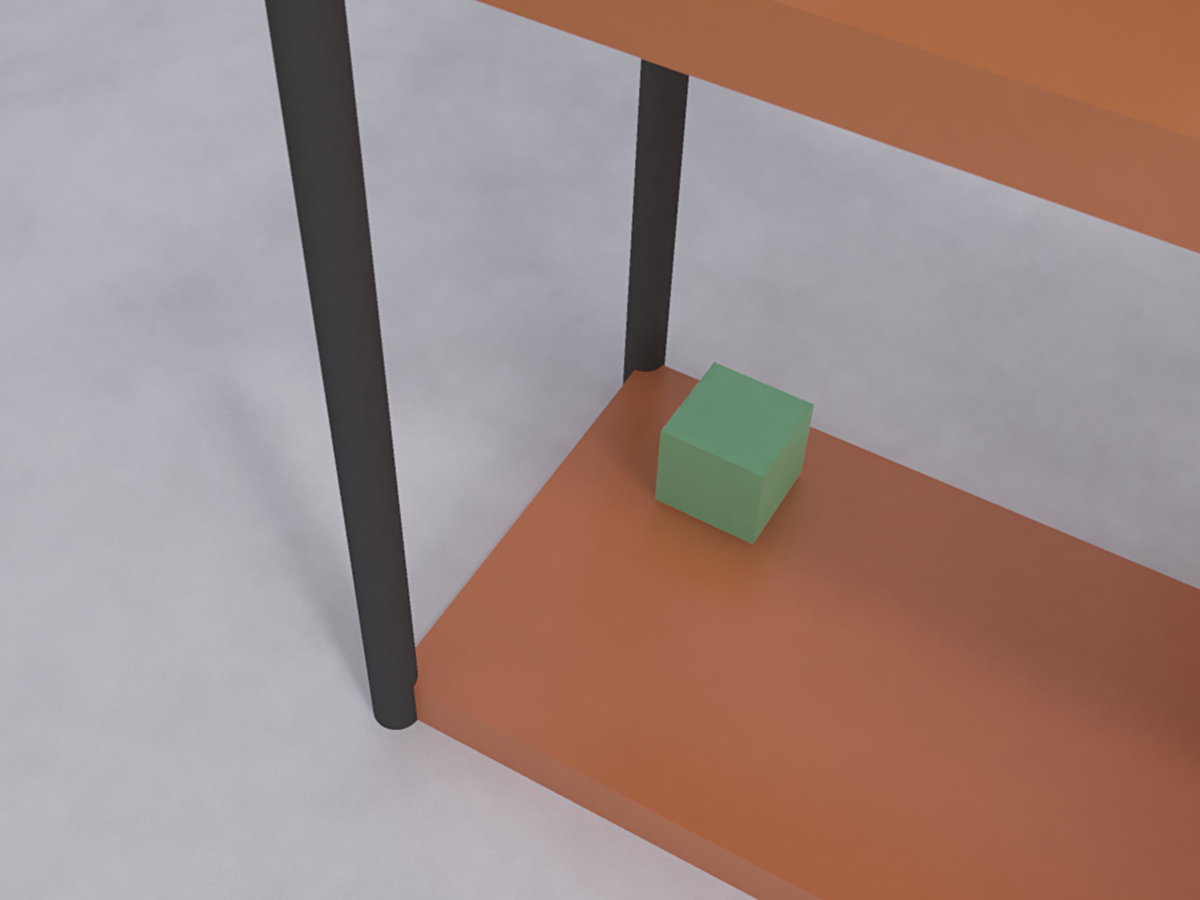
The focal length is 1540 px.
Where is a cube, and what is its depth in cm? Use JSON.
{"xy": [732, 451], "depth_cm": 46.4}
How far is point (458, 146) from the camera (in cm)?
64.5
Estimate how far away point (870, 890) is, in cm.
40.9
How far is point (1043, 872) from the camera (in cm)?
41.3
